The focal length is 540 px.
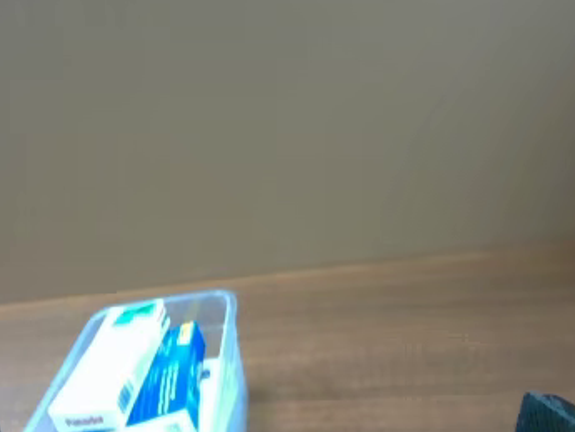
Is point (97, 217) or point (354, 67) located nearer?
point (354, 67)

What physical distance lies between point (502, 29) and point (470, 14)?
0.116 feet

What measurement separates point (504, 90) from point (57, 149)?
0.516 metres

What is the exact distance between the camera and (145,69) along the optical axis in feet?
1.966

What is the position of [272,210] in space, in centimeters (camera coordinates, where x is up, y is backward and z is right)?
(0.6, -65.8, -1.9)

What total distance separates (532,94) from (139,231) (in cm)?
48.3

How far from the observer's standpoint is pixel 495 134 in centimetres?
59.2

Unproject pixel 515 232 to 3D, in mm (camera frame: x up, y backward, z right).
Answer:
(-20, -638, 266)

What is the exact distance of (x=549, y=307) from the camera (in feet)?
1.726

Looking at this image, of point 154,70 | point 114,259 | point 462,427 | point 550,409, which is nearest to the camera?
point 550,409

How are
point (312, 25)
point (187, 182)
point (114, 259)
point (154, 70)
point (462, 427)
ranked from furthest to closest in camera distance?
point (114, 259)
point (187, 182)
point (154, 70)
point (312, 25)
point (462, 427)

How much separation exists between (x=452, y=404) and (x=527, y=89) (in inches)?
13.15

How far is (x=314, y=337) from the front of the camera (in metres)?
0.553

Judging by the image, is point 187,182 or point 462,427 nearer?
point 462,427

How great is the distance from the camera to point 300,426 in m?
0.445

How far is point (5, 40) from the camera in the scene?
59.8cm

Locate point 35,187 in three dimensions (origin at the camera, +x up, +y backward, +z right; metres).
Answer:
(0.036, -0.676, -0.320)

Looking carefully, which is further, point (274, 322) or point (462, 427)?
point (274, 322)

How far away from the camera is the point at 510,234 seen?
25.18 inches

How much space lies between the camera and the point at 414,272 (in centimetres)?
62.9

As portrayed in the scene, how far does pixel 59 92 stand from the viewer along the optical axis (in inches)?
24.41

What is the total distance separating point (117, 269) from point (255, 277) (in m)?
0.187

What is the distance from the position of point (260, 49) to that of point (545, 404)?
0.537 metres
